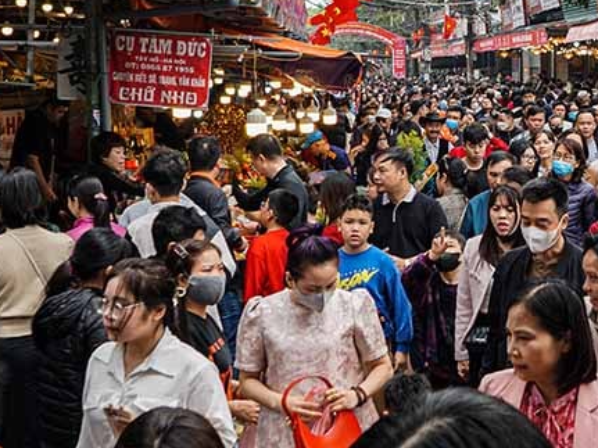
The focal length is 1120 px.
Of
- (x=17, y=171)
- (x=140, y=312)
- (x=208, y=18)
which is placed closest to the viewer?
(x=140, y=312)

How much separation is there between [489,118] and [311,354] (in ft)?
53.7

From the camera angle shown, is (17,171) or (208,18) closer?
(17,171)

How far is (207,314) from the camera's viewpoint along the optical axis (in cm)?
580

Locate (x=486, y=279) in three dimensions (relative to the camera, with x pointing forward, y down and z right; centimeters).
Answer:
(623, 31, 105)

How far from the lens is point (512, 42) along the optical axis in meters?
38.7

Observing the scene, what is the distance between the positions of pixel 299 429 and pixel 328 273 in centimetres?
66

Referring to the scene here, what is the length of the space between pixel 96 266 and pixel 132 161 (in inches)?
358

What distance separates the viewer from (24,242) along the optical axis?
5.64 metres

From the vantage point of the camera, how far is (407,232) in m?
7.71

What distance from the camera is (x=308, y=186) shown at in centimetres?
1120

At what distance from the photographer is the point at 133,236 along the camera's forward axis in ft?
23.5

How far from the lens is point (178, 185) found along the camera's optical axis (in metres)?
7.14

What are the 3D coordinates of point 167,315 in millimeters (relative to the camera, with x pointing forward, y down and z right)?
(4503, 358, -508)

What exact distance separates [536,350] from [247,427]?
2.01m

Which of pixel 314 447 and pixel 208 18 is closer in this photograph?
pixel 314 447

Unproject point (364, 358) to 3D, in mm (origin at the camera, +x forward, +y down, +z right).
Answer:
(4976, 595, 289)

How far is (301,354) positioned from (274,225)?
311 centimetres

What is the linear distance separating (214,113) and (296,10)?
2131 millimetres

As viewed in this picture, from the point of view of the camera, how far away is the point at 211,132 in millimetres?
17547

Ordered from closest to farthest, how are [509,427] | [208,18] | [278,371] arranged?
1. [509,427]
2. [278,371]
3. [208,18]

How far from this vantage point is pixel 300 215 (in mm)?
7623
